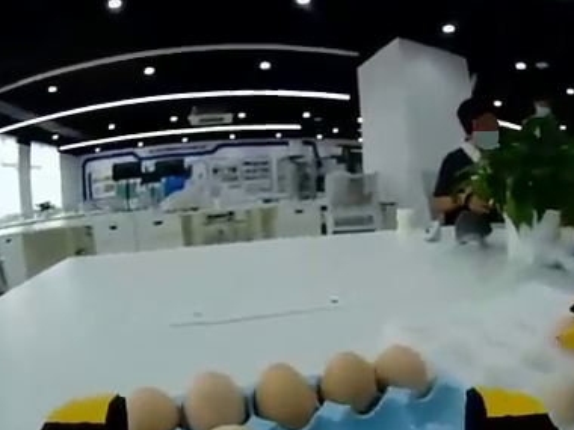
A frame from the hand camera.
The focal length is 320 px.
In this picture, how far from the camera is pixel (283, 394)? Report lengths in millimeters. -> 181
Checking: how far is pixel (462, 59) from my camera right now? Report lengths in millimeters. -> 3327
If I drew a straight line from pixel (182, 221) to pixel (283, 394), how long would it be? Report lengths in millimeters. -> 2543
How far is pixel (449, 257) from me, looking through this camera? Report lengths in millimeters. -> 711
